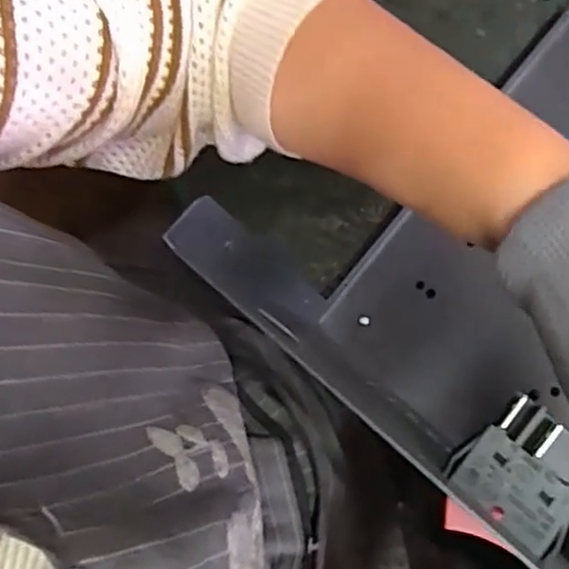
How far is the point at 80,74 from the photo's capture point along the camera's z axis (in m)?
0.25

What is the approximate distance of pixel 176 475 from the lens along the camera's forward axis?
295 millimetres

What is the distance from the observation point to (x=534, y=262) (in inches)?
6.73

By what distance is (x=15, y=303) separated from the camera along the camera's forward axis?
248mm

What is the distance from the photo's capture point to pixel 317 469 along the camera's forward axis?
1.449 ft

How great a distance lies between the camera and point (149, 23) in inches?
10.06

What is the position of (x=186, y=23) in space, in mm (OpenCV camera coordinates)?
(-39, -106, 261)

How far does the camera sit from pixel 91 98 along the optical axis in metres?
0.26

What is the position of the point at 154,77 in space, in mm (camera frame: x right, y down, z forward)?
(-51, -84, 265)

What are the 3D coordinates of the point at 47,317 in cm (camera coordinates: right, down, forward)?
(-8.3, 1.0, 25.9)

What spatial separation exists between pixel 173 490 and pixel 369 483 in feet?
0.97

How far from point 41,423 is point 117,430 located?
0.04 m

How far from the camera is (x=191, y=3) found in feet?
0.85

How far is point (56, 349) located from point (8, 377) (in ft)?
0.07

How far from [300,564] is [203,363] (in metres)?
0.14

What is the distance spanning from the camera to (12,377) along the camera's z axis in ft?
0.81
